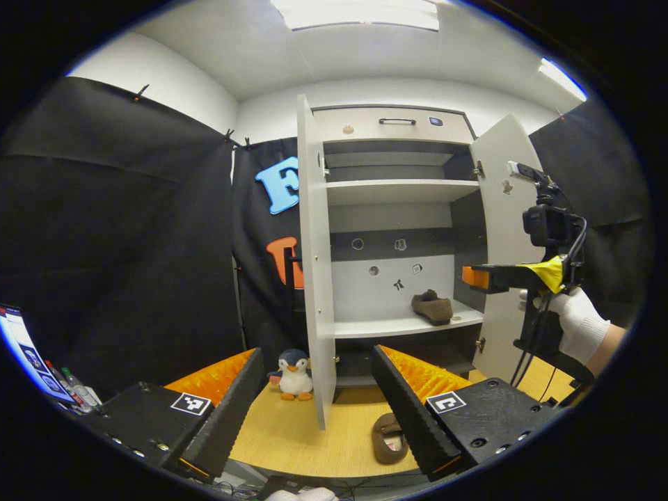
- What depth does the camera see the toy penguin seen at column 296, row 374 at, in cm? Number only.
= 67.4
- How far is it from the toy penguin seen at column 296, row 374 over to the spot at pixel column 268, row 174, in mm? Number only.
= 1157
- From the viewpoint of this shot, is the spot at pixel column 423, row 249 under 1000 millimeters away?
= Yes
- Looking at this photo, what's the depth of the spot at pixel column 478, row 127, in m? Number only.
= 1.530
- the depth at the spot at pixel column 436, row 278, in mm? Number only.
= 818
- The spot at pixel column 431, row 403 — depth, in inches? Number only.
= 2.6
